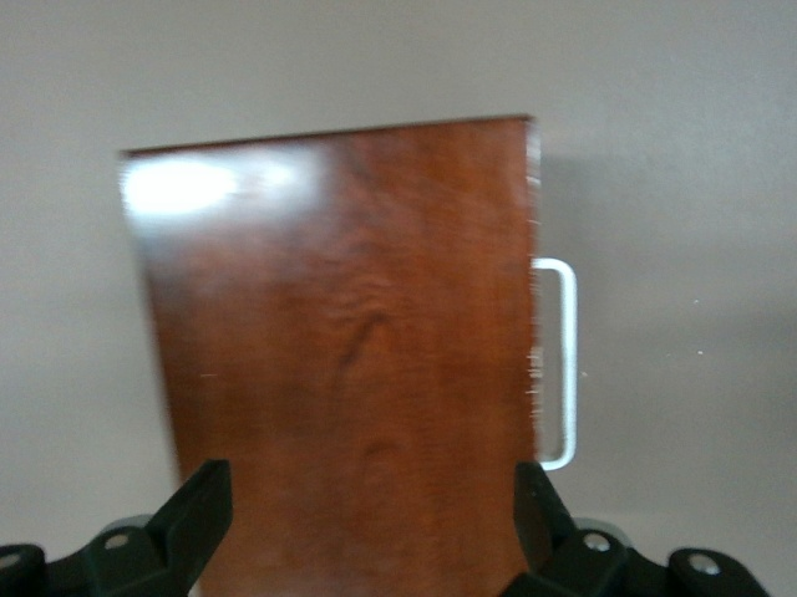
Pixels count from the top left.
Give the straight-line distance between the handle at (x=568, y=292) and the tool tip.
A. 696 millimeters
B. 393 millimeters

B

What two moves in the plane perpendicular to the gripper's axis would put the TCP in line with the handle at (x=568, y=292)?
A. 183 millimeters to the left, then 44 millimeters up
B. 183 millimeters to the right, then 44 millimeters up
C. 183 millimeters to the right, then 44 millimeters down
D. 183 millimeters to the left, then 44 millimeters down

B

